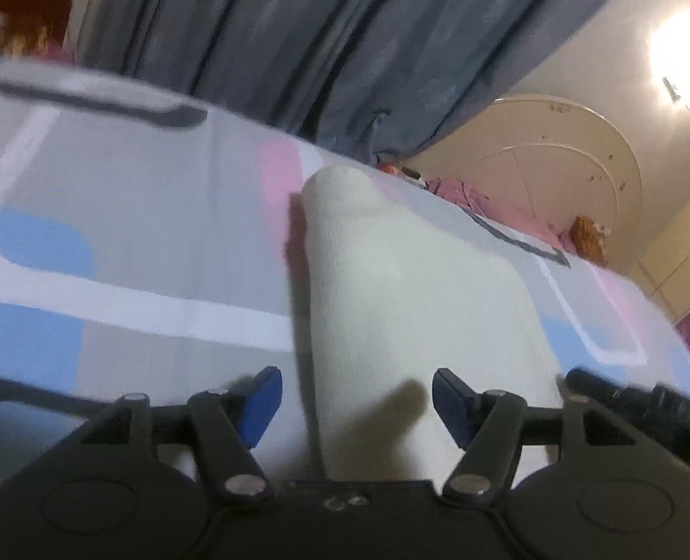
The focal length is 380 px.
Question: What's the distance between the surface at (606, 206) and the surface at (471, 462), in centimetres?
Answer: Approximately 211.1 centimetres.

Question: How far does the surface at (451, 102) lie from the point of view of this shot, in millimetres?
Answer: About 1082 millimetres from the camera.

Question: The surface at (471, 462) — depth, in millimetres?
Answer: 66 millimetres from the camera.

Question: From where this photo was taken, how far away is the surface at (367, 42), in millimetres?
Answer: Depth: 935 millimetres.

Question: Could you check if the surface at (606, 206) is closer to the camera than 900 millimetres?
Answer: No.

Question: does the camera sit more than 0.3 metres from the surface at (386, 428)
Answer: No.

